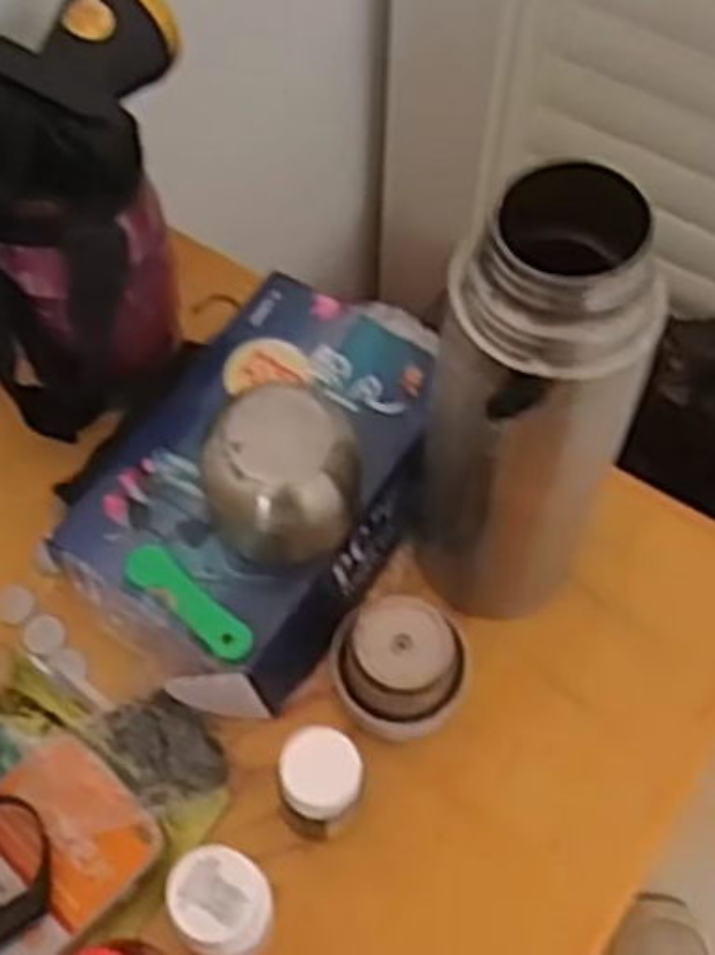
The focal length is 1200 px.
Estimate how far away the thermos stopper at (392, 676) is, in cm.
46.6
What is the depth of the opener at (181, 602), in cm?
46.3
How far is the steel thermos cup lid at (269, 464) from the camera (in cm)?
46.7
